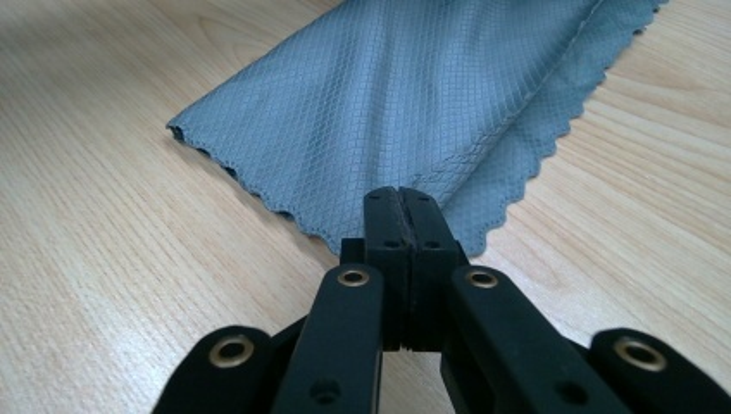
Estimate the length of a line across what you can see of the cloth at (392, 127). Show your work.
True span ~ 15.5 cm
Edge pixels: (171, 127), (568, 127)
Span in the image = 568 - 171 = 397 px
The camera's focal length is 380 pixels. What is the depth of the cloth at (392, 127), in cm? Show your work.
Distance = focal length * true span / span in the image = 380 * 15.5 / 397 = 14.8 cm
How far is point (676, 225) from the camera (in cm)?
12.8
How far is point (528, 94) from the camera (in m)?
0.16
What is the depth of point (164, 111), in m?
0.15
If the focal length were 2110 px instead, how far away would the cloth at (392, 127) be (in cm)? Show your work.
Distance = focal length * true span / span in the image = 2110 * 15.5 / 397 = 82.4 cm
